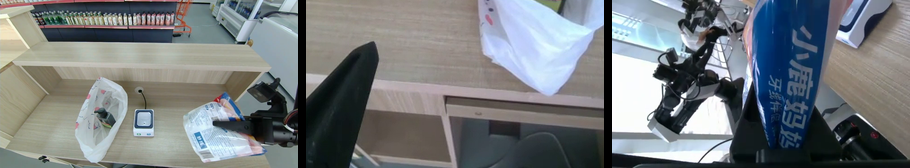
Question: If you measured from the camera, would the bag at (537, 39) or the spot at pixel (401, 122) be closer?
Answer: the bag at (537, 39)

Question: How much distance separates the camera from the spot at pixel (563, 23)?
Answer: 29.0 cm

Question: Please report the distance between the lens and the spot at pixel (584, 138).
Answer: 106.0 cm

